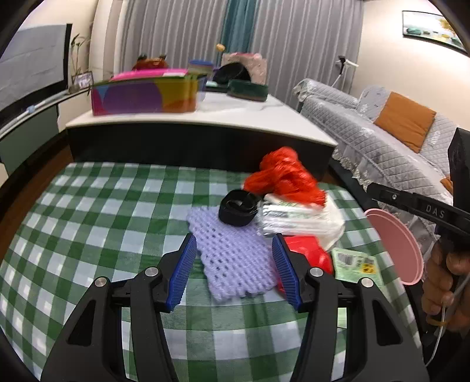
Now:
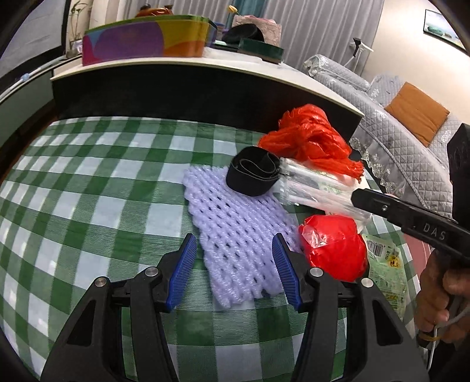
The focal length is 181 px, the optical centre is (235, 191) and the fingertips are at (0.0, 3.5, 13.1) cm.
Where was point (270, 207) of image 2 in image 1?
[252, 233]
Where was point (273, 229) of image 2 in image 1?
[253, 249]
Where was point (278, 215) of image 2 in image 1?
[258, 239]
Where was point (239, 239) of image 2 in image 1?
[228, 257]
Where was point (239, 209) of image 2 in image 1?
[228, 237]
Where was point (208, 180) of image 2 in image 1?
[205, 217]
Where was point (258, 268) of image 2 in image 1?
[241, 275]
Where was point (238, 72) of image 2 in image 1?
[223, 127]
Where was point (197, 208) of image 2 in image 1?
[198, 237]
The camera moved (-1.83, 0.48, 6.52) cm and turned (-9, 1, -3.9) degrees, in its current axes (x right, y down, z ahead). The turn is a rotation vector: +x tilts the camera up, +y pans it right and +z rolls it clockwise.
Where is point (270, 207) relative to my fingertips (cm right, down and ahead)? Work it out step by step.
Same point in image 1: (252, 233)
Lens distortion: small
With the camera's turn undone = (252, 233) rotated by (9, -1, 3.9) degrees = (247, 205)
Parallax in x = 247 - 270 = -23 px
Pixels from centre = 247 - 235 = 12 px
Depth = (focal length * move right - pixels from centre * move ahead) / parallax = (181 * (-1.83) - 12 * 6.52) / (-23) = (-331.23 - 78.24) / (-23) = -409.47 / (-23) = 17.8 cm
Right of the camera = (x - centre x) * depth / focal length = (270 - 235) * 17.8 / 181 = 3.4 cm
Down from the camera = (y - centre y) * depth / focal length = (207 - 191) * 17.8 / 181 = 1.6 cm
Offset = (right, down, depth) - fingertips = (3.4, 1.6, 17.8) - (0.0, 3.5, 13.1) = (3.4, -1.9, 4.7) cm
Would closing now pinch that exact spot? no
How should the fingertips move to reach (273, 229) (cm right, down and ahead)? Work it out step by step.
Same point in image 1: (253, 249)
Lens distortion: small
With the camera's turn undone = (253, 249) rotated by (9, -1, 3.9) degrees = (246, 220)
Parallax in x = 246 - 273 = -27 px
Pixels from centre = 246 - 235 = 11 px
Depth = (focal length * move right - pixels from centre * move ahead) / parallax = (181 * (-1.83) - 11 * 6.52) / (-27) = (-331.23 - 71.72) / (-27) = -402.95 / (-27) = 14.9 cm
Right of the camera: about 3.3 cm
Down from the camera: about 3.2 cm
Offset = (right, down, depth) - fingertips = (3.3, 3.2, 14.9) - (0.0, 3.5, 13.1) = (3.3, -0.3, 1.8) cm
Would closing now pinch that exact spot? no
